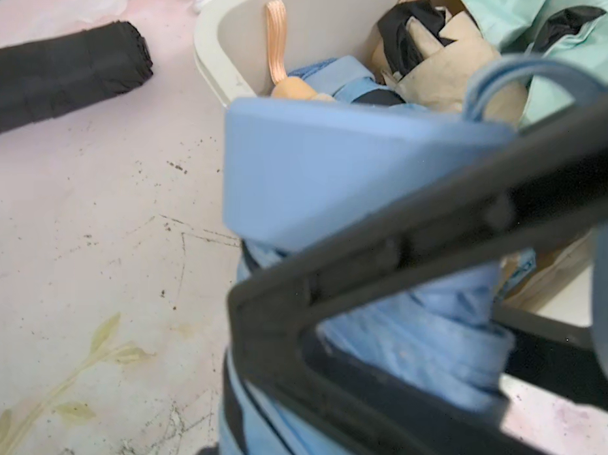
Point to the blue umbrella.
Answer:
(399,328)

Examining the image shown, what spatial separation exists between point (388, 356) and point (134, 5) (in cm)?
45.9

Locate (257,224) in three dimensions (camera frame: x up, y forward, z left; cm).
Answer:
(0.1, 8.2, 0.8)

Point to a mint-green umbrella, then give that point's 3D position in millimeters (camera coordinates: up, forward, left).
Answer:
(568, 18), at (116, 248, -158)

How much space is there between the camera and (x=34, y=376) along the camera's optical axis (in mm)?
303

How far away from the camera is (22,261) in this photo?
33.5 cm

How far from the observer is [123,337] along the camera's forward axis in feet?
1.016

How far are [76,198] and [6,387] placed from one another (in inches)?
5.11

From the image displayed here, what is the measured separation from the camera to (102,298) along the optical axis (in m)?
0.321

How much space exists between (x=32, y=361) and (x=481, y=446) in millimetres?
327

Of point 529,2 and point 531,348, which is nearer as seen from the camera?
point 531,348

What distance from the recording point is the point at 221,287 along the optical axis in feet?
1.047

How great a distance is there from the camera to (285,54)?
10.58 inches

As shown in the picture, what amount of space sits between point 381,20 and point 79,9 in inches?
12.02

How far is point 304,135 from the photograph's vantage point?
0.074 meters

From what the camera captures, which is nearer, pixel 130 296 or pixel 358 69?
pixel 358 69

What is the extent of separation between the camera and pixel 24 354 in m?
0.309

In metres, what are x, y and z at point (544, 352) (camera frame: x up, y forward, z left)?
(-0.024, 0.088, -0.050)

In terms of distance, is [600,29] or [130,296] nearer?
[600,29]
